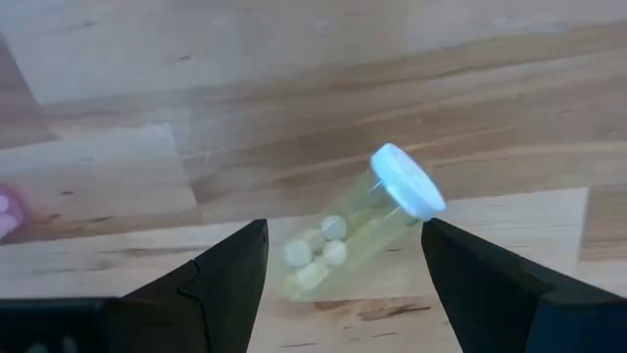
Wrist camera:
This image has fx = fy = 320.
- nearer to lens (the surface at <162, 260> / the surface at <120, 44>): surface at <120, 44>
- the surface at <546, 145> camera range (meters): 0.107
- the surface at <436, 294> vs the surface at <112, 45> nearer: surface at <112, 45>
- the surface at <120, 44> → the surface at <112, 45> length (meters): 0.003
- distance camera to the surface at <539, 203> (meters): 0.115
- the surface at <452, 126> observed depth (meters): 0.108
